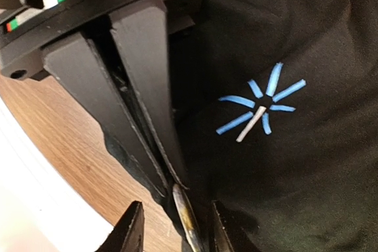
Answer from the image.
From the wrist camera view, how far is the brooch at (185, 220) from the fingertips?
The brooch at (185, 220) is 1.0 centimetres away.
